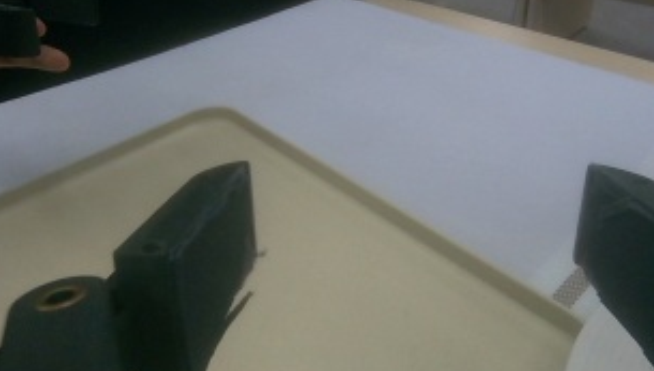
In this image, the depth of the point at column 342, row 335 is roughly 24.7 cm.
In this image, the depth of the point at column 406, row 91 is roughly 44.6 cm.
In this image, the depth of the point at column 322, row 129 is roughly 40.8 cm.
